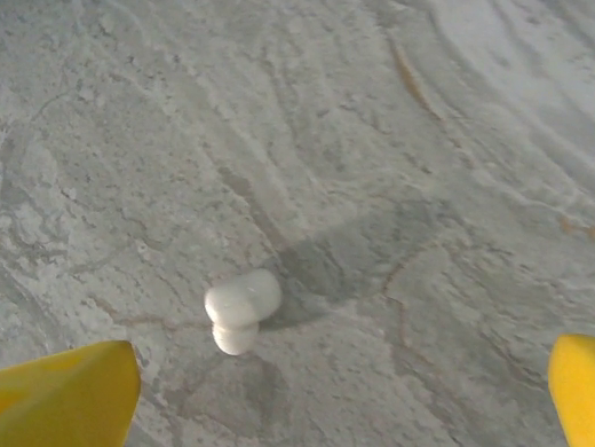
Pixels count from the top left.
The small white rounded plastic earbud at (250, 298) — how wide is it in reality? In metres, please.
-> 0.020m
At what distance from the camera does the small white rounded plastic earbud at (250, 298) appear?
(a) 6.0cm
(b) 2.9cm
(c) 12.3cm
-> c
